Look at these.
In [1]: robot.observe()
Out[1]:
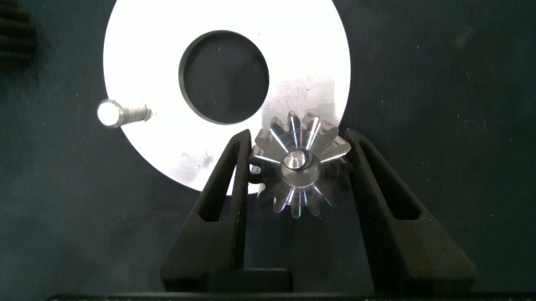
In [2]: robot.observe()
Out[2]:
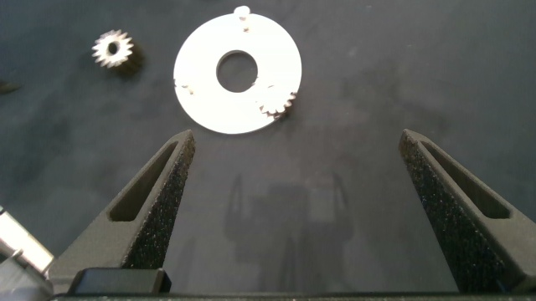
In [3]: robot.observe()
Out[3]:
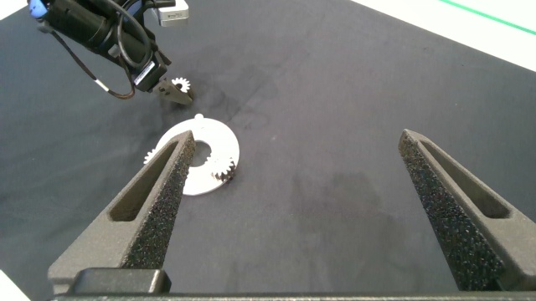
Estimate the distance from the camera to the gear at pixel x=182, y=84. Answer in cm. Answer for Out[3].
49 cm

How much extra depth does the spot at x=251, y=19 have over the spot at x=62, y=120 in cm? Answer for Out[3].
13 cm

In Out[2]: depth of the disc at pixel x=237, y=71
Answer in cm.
30 cm

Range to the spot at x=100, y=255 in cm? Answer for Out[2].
7 cm

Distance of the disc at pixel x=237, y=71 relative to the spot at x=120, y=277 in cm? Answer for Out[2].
27 cm

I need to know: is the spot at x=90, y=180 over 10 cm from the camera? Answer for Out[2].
yes

